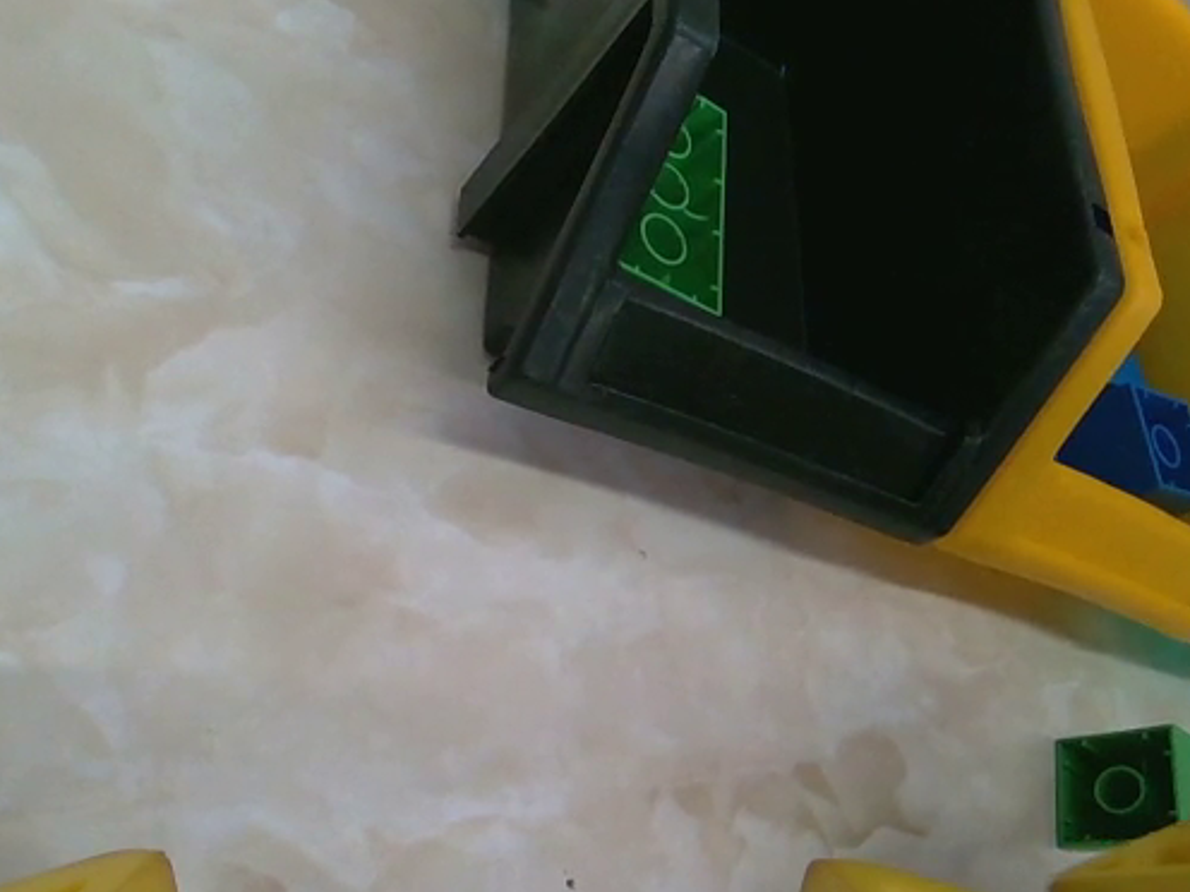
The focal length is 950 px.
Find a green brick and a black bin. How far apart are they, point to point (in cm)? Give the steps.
Green brick: at (1128, 785), depth ≈ 25.2 cm
Black bin: at (792, 221), depth ≈ 27.5 cm
Gap in the image plane ≈ 18.0 cm
Depth gap = 27.5 − 25.2 = 2.3 cm
Total distance = √(gap in the image plane² + depth gap²) = √(18.0² + 2.3²) = 18.1 cm
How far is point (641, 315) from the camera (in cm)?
17.2
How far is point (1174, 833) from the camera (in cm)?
21.2
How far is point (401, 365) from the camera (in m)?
0.197
